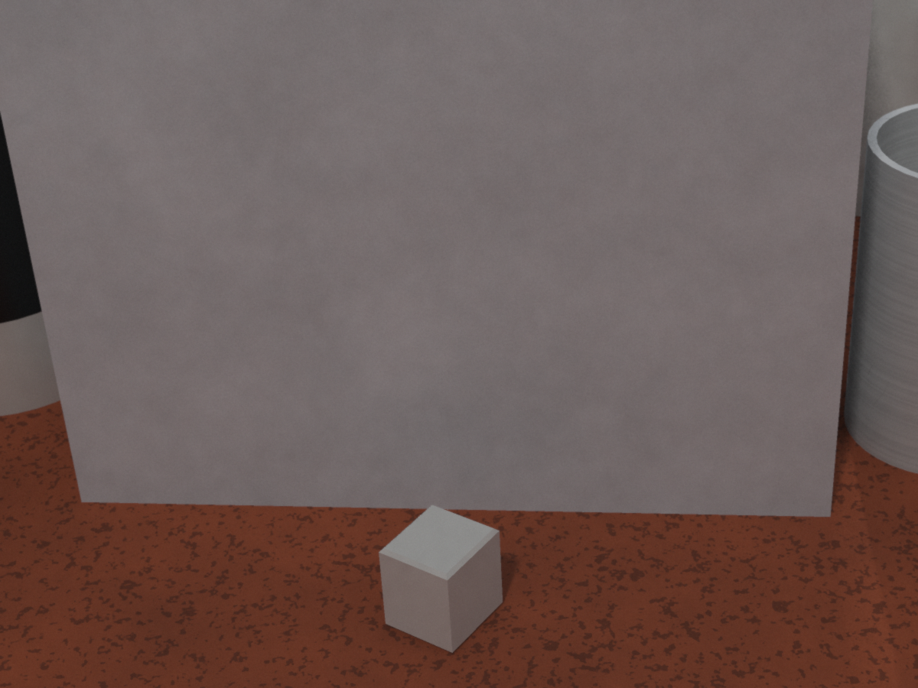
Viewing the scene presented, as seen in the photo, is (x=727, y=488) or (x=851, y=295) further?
(x=851, y=295)

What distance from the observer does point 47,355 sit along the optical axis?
0.641 metres

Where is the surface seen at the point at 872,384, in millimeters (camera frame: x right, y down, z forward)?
(143, 14, 583)

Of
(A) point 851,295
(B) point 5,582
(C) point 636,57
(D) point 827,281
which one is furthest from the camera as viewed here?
(A) point 851,295

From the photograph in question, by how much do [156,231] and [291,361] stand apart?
6.2cm

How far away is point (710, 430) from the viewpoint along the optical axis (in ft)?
1.815

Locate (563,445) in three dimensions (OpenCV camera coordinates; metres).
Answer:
(0.035, 0.034, 0.562)

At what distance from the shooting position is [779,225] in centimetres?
51.1

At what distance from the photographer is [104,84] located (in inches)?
20.03

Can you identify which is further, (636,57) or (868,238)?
(868,238)

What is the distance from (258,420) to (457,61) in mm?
148

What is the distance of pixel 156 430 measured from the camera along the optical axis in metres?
0.575

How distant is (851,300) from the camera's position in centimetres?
68.7

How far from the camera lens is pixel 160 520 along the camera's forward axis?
58.4 cm

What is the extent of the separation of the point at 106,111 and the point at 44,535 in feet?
0.512

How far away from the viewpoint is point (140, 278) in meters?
0.544

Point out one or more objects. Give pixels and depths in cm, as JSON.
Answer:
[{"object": "block", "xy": [441, 577], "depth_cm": 50.3}]

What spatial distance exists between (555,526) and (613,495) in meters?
0.022
